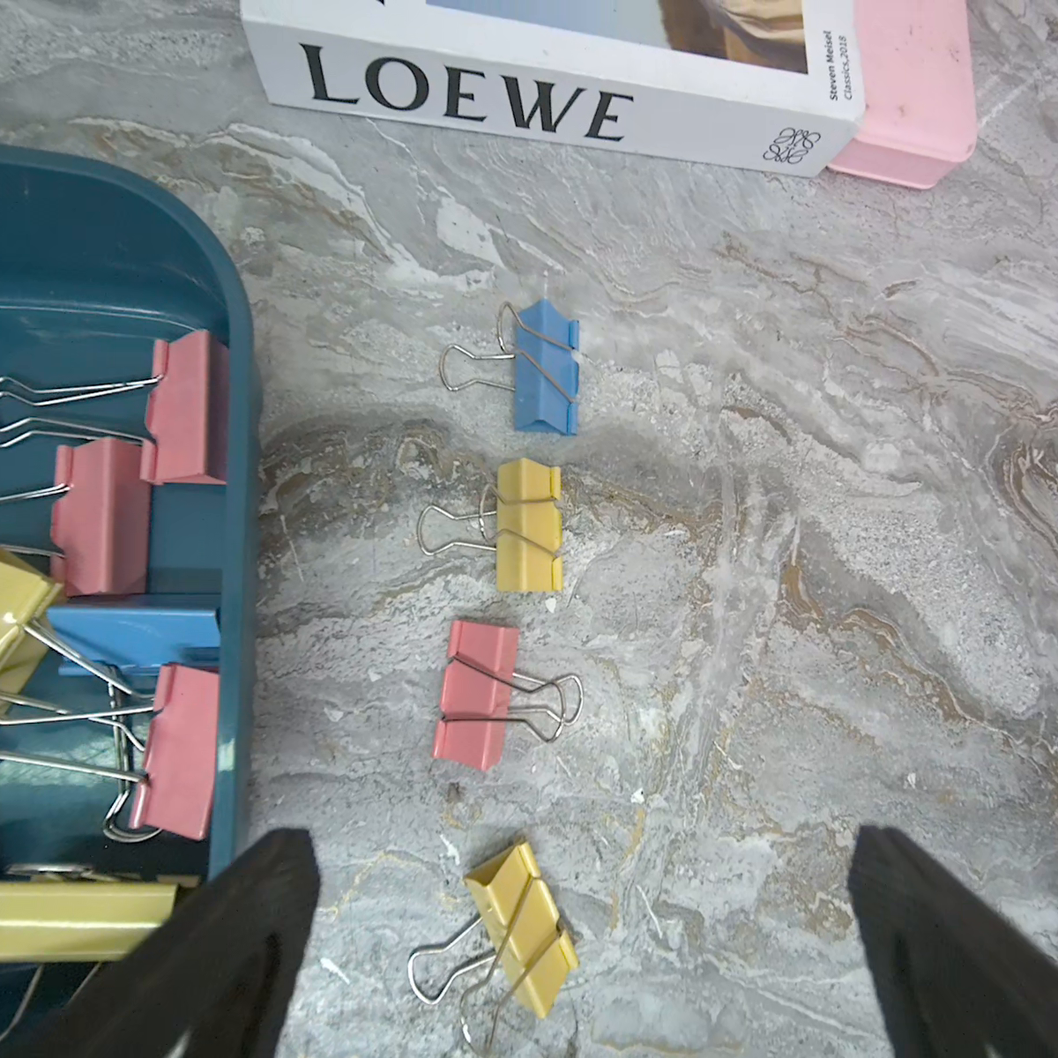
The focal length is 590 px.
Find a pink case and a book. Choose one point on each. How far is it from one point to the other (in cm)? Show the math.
Pink case: pixel (913, 141), depth ≈ 30.9 cm
Book: pixel (731, 82), depth ≈ 27.0 cm
Gap in the image plane ≈ 10.5 cm
Depth gap = 30.9 - 27.0 = 3.9 cm
Total distance = sqrt(gap in the image plane^2 + depth gap^2) = sqrt(10.5^2 + 3.9^2) = 11.2 cm
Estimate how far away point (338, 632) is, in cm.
23.8
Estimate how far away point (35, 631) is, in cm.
19.4
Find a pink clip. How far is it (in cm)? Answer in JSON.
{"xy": [173, 799], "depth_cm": 20.0}
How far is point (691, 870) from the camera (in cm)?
26.2
